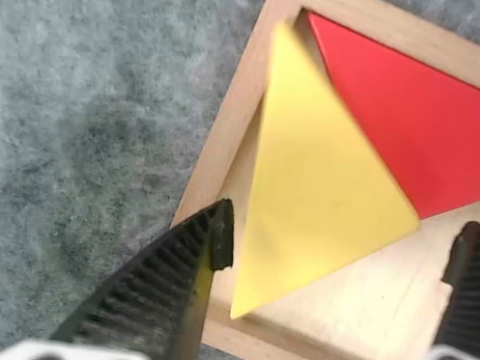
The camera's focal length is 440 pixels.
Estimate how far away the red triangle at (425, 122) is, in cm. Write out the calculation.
Real size ≈ 3.4 cm
Edges: (398, 182), (447, 75)
Apparent size = √((447 − 398)² + (182 − 75)²) = 118 px
Depth = focal length × real size / apparent size = 440 × 3.4 / 118 = 12.7 cm
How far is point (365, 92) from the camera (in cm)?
12.7
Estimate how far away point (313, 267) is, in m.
0.138
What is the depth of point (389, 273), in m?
0.151
